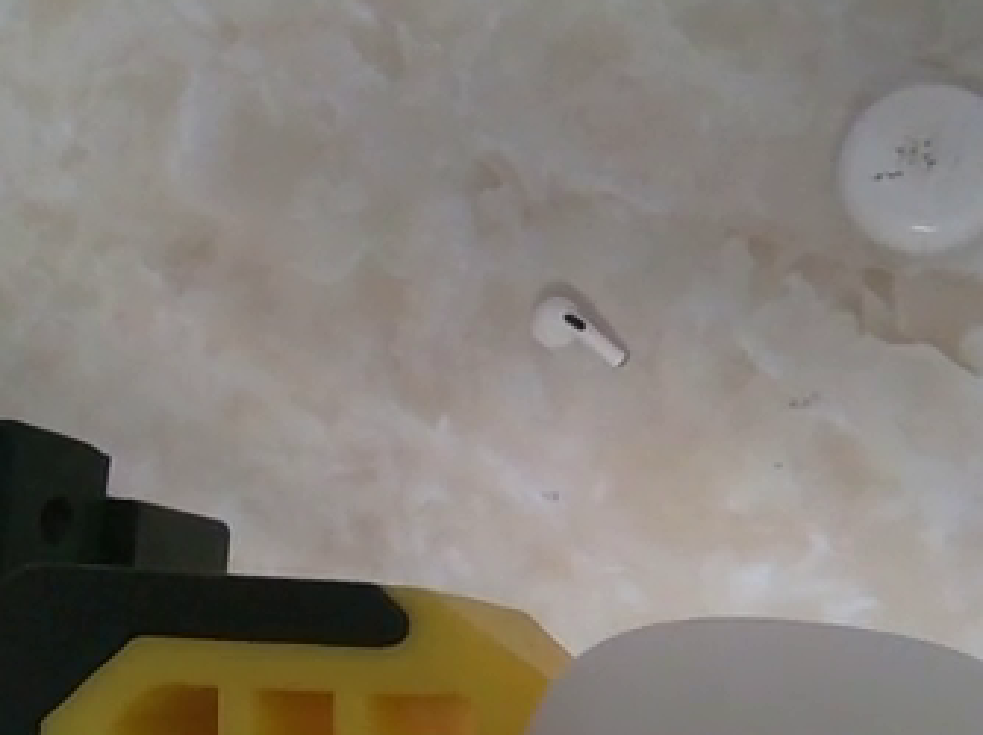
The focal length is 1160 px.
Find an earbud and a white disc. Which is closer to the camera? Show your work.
Earbud: pixel (563, 318), depth ≈ 37.1 cm
White disc: pixel (928, 157), depth ≈ 32.9 cm
Comparison: 32.9 < 37.1
Closer: white disc
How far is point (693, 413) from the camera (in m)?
0.36
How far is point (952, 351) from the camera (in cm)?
34.2
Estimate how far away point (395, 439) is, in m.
0.40
